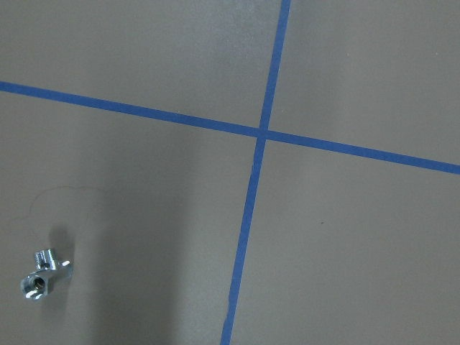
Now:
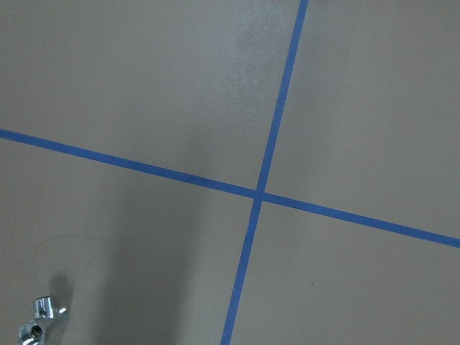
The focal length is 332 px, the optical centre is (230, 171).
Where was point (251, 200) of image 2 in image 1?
[254, 139]
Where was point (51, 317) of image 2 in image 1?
[53, 269]
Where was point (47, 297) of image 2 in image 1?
[48, 249]
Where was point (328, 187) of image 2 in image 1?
[336, 121]
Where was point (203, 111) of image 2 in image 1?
[196, 44]
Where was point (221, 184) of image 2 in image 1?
[220, 124]
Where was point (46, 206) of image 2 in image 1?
[36, 158]
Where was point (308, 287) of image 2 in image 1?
[318, 225]
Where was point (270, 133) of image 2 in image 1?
[271, 65]
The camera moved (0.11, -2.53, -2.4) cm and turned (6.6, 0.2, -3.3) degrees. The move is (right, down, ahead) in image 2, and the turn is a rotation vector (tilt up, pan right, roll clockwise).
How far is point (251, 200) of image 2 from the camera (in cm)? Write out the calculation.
Match in image 1: (254, 139)
Lens distortion: small
Corrected for the turn = (254, 139) rotated by (-6.6, -0.2, 3.3) degrees = (253, 179)
Shift in y = 179 - 200 = -21 px
Pixels from centre = 179 - 171 = 8 px
Depth = (focal length · move down - pixels from centre · move ahead) / shift = (332 · (-2.53) - 8 · (-2.4)) / (-21) = (-839.96 - (-19.2)) / (-21) = -820.76 / (-21) = 39.1 cm
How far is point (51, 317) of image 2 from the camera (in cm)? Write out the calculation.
Match in image 1: (53, 269)
Lens distortion: small
Corrected for the turn = (53, 269) rotated by (-6.6, -0.2, 3.3) degrees = (38, 301)
Shift in y = 301 - 317 = -16 px
Pixels from centre = 301 - 171 = 130 px
Depth = (focal length · move down - pixels from centre · move ahead) / shift = (332 · (-2.53) - 130 · (-2.4)) / (-16) = (-839.96 - (-312)) / (-16) = -527.96 / (-16) = 33.0 cm
